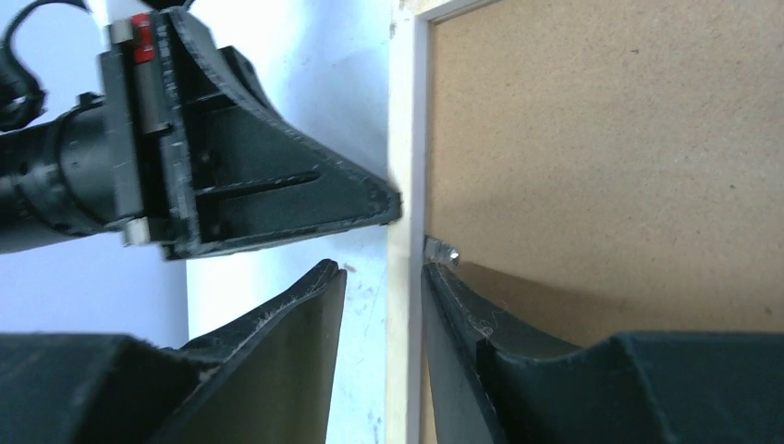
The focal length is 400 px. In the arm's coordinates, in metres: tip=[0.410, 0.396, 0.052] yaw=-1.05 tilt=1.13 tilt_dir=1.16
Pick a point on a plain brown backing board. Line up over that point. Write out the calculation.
Plain brown backing board: pixel (606, 162)
Where the gripper would land: (434, 263)
Gap right in the image ≈ 0.068 m
Gap up in the image ≈ 0.037 m
Image right, in the arm's axes = (cos(yaw), sin(yaw)) = (cos(-1.05), sin(-1.05)) = (0.498, -0.867)
Image up, in the arm's axes = (-sin(yaw), cos(yaw)) = (0.867, 0.498)
Move = gap right × image right + gap up × image up = 0.068 × (0.498, -0.867) + 0.037 × (0.867, 0.498) = (0.066, -0.041) m
Goal = tip + move = (0.410, 0.396) + (0.066, -0.041) = (0.476, 0.355) m
Length of the move = √(0.066² + (-0.041)²) = 0.078 m
Lined up already (within 0.02 m)? 0.078 ≥ 0.02, so no
